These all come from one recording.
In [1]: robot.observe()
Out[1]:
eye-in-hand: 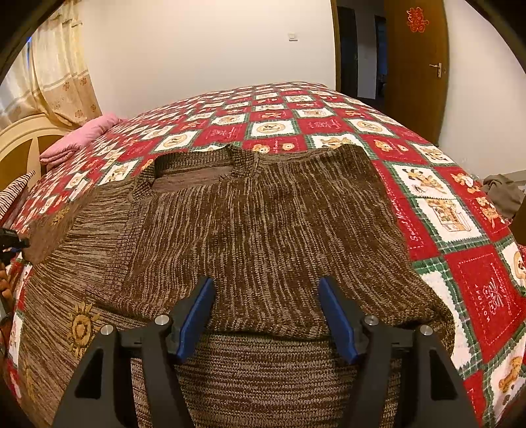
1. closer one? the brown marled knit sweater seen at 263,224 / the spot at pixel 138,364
The spot at pixel 138,364
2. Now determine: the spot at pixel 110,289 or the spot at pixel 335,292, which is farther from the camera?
The spot at pixel 110,289
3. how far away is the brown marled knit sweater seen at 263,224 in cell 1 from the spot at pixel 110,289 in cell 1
13.6 centimetres
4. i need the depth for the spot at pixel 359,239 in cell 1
12.6 centimetres
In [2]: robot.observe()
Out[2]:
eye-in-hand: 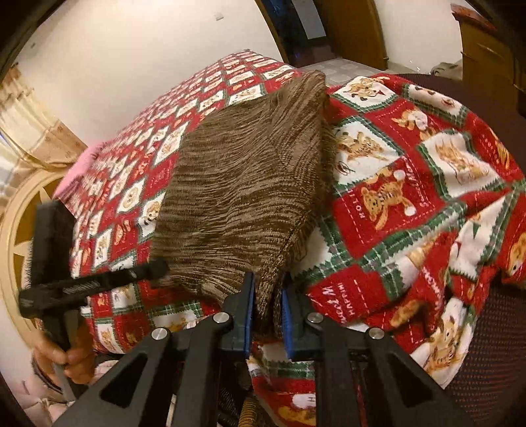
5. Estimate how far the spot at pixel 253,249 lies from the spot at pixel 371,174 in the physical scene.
11.3 centimetres
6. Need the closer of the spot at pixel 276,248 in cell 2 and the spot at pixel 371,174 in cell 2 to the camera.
The spot at pixel 276,248 in cell 2
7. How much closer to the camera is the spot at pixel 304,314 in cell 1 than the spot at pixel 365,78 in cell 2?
11.5 centimetres
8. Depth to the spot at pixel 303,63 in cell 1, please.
151.6 centimetres
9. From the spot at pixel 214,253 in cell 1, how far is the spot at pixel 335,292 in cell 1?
8.4 centimetres
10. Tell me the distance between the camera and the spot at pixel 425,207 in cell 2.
11.9 centimetres
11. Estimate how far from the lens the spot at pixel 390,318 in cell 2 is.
8.9 centimetres
